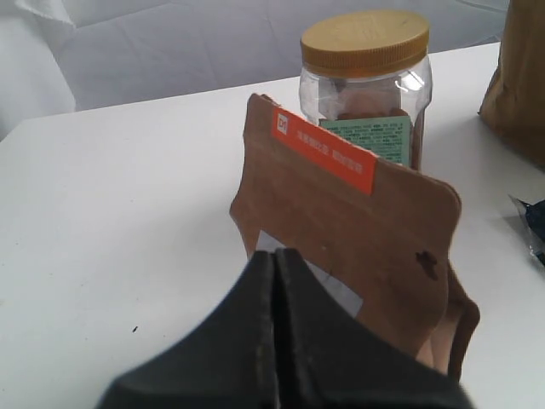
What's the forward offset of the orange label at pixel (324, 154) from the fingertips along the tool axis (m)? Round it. 0.06
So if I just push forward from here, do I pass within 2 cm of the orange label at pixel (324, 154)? no
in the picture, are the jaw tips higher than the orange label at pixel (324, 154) no
